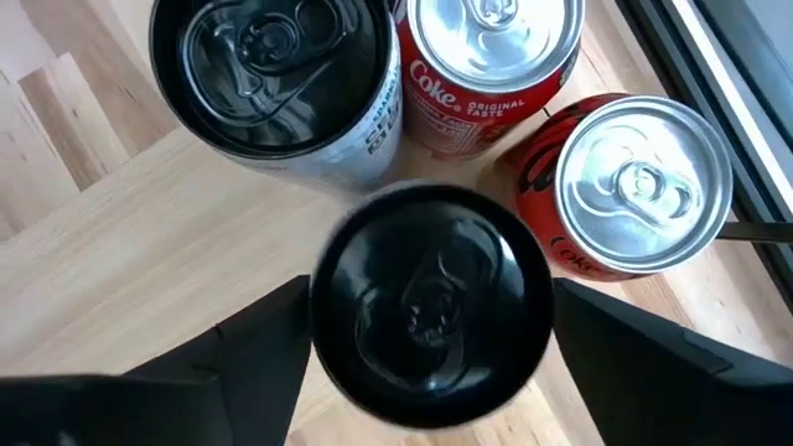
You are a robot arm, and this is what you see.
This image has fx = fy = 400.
- Across the image, toward the tall can near x=621, y=169, which way does the black-topped can near x=434, y=292 need to go? Left or right?
- Right.
- Hey, in this wrist-cam shot, is the black-topped can near x=434, y=292 down or up from the tall can near x=621, y=169?
- Down.
